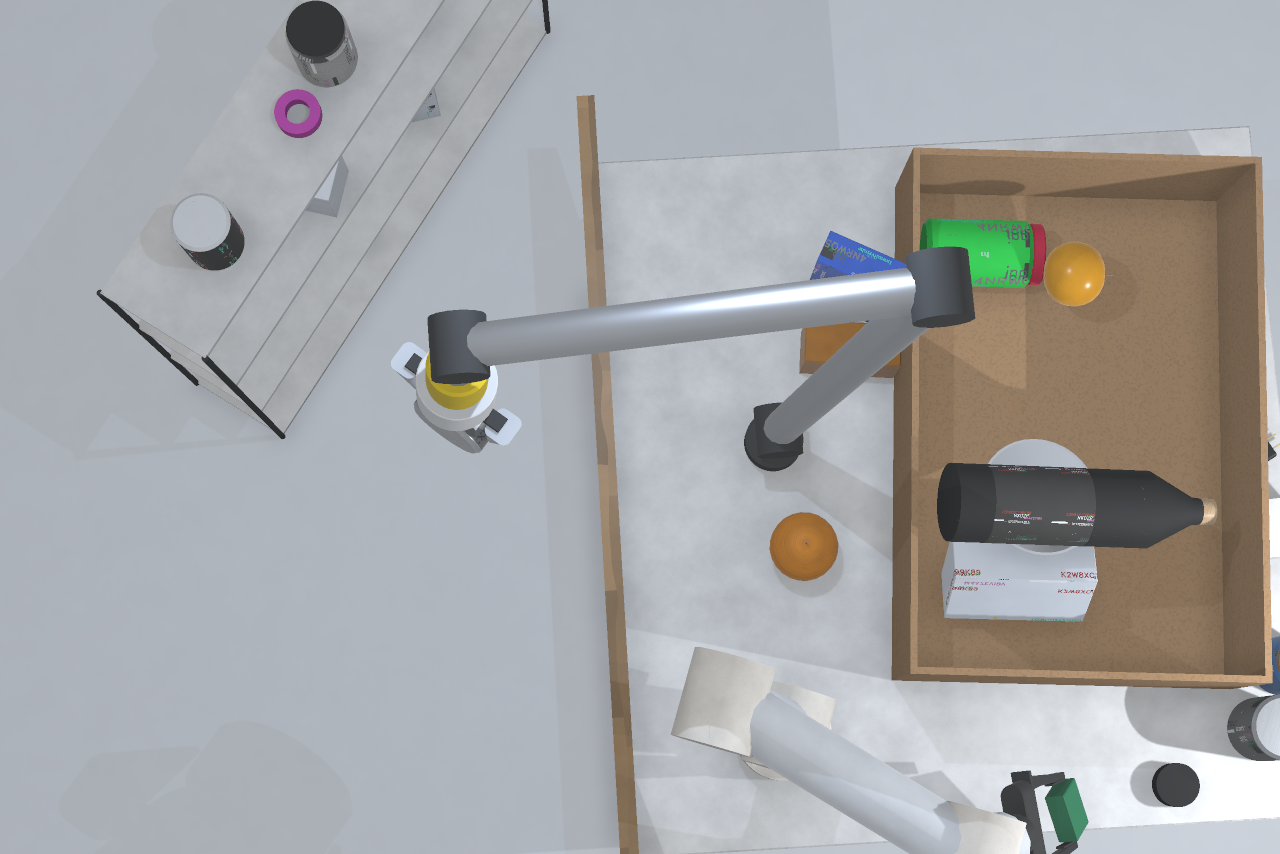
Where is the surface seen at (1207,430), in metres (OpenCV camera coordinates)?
(0.681, 0.004, 2.633)

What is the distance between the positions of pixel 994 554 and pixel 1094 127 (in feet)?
3.982

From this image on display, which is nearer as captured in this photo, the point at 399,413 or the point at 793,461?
the point at 793,461

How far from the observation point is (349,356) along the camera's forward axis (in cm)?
343.2

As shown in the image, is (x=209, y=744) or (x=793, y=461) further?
(x=209, y=744)

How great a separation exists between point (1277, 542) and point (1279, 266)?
3.313 ft

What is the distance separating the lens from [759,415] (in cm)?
252.1

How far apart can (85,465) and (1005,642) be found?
5.044 ft

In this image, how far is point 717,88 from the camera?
3.506 m

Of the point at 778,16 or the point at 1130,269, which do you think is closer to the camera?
the point at 1130,269

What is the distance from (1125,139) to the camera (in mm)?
2693

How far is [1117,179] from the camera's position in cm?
259.5

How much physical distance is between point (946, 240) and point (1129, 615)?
494 mm

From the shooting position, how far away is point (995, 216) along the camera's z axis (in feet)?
8.770

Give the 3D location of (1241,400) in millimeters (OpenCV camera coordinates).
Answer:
(698, -31, 2545)

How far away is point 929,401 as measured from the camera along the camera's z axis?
2636mm

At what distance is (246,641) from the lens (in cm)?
336.1
